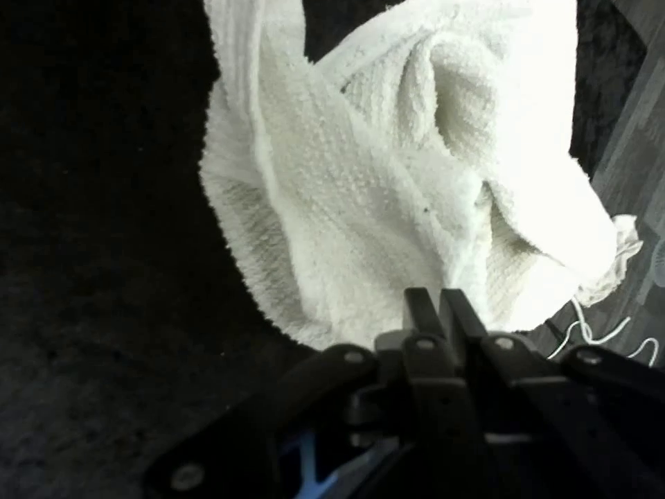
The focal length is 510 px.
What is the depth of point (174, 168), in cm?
21.3
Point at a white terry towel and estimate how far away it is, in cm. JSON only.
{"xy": [394, 179], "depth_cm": 19.1}
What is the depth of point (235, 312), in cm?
23.8
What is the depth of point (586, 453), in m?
0.08
